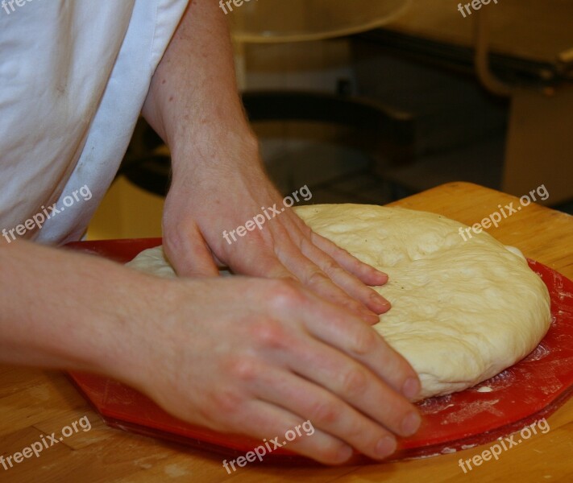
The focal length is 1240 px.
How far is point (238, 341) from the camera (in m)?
0.668
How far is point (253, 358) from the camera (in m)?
0.666
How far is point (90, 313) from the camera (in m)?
0.684
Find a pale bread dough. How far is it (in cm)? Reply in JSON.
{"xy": [433, 291], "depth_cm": 89.4}
